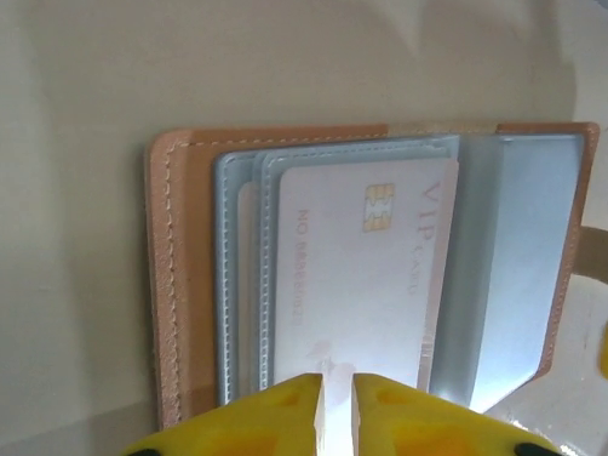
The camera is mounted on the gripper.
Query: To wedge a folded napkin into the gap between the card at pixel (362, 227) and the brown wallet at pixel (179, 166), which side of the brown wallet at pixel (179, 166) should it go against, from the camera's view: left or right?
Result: right
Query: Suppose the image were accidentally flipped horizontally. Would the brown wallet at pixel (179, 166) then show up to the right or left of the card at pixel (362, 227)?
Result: right
